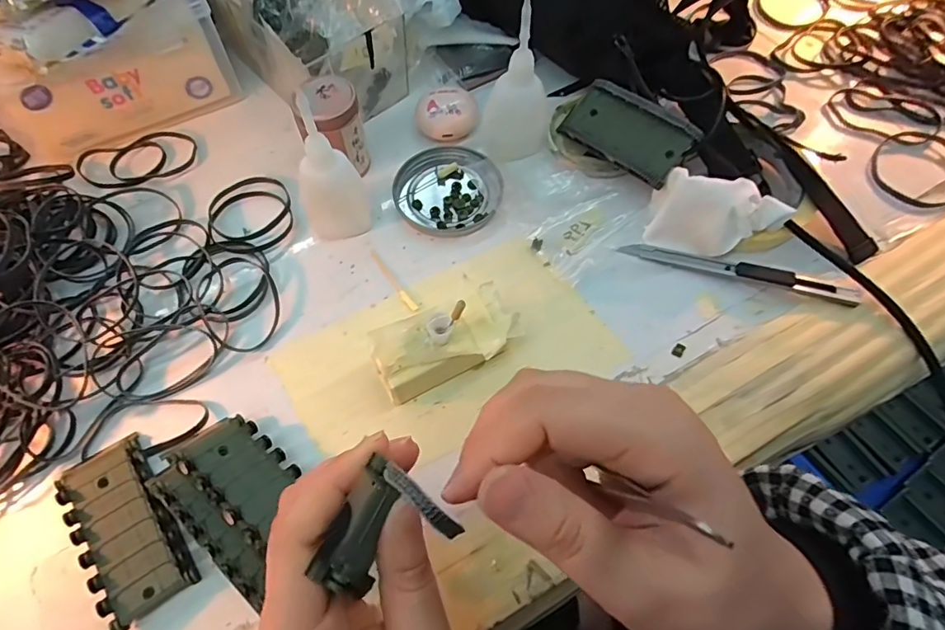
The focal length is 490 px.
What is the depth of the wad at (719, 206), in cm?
32.3
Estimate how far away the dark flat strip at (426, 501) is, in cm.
14.9
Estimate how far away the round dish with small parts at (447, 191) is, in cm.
36.8
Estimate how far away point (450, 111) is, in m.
0.380
